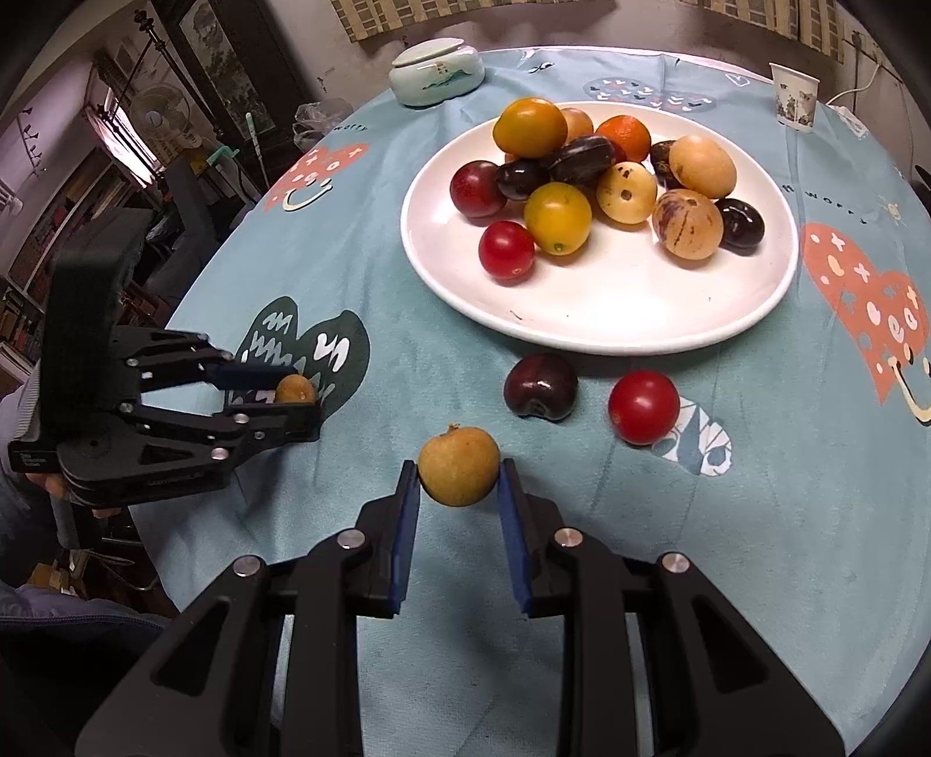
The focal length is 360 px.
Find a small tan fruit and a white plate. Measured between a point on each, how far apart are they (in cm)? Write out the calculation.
Small tan fruit: pixel (457, 463), depth: about 10.8 cm
White plate: pixel (622, 295), depth: about 16.8 cm
Gap in the image plane: about 10.9 cm
Depth gap = 16.8 - 10.8 = 6.0 cm
Distance = sqrt(gap in the image plane^2 + depth gap^2) = sqrt(10.9^2 + 6.0^2) = 12.4 cm
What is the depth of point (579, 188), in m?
0.177
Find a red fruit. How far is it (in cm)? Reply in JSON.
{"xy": [645, 398], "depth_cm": 12.5}
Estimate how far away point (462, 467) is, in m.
0.108
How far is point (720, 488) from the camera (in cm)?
11.9
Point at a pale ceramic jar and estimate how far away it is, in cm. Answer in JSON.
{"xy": [431, 72], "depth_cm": 33.3}
